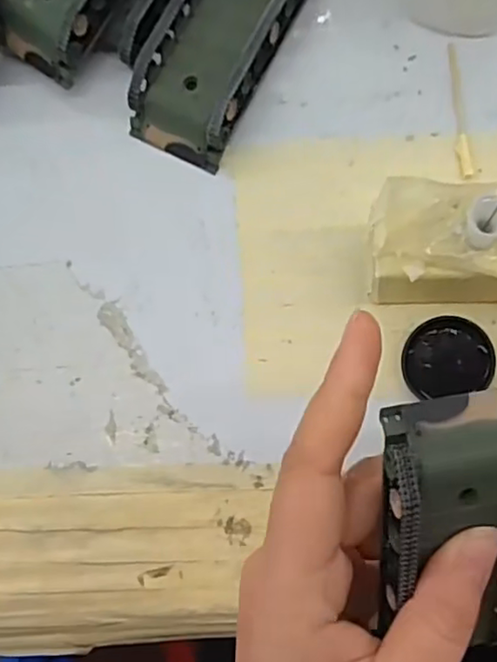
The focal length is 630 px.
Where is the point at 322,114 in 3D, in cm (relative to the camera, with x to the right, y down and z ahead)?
(3.3, -8.9, 29.0)

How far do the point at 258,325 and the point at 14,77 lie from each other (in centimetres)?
15.8

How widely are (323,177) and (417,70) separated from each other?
6.1 centimetres

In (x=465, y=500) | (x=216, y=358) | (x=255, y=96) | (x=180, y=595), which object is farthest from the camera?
(x=255, y=96)

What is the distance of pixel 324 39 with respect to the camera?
0.304 m

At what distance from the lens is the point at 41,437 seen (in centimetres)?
27.8

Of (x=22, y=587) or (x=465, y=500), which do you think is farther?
(x=22, y=587)

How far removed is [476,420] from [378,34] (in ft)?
0.651

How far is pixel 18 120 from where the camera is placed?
0.319m

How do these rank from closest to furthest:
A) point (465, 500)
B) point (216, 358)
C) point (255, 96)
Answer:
point (465, 500) → point (216, 358) → point (255, 96)

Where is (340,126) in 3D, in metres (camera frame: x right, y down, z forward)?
(0.041, -0.083, 0.286)

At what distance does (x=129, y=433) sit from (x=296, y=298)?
0.295 ft

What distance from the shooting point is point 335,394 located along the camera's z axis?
6.64 inches

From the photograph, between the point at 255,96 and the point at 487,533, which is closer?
the point at 487,533

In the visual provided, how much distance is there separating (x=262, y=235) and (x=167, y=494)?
115 millimetres

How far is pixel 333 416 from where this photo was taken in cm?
16.7

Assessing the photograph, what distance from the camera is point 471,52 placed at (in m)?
0.283

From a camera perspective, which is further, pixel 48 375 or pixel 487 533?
pixel 48 375

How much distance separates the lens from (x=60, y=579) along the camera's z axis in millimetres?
254

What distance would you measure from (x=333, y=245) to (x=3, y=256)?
0.146 metres

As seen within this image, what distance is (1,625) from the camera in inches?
10.11

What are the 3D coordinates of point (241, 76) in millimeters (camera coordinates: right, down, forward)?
(-1, -98, 280)

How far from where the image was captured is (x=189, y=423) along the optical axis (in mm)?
266
